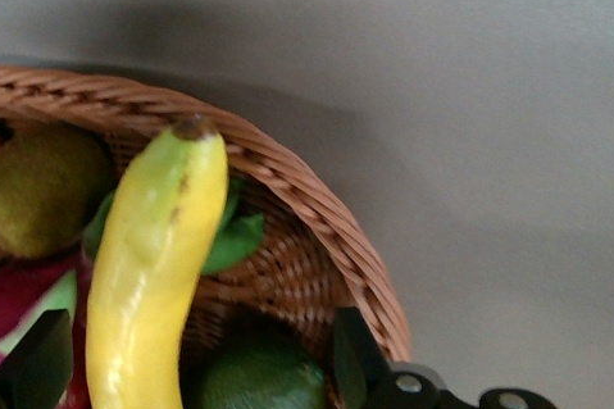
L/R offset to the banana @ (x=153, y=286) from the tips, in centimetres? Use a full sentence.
To be in line with the banana @ (x=153, y=286), the fingertips should slide 1.9 centimetres left.

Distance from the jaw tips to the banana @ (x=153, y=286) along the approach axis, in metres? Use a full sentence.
The axial distance from the jaws to the banana @ (x=153, y=286) is 0.017 metres.

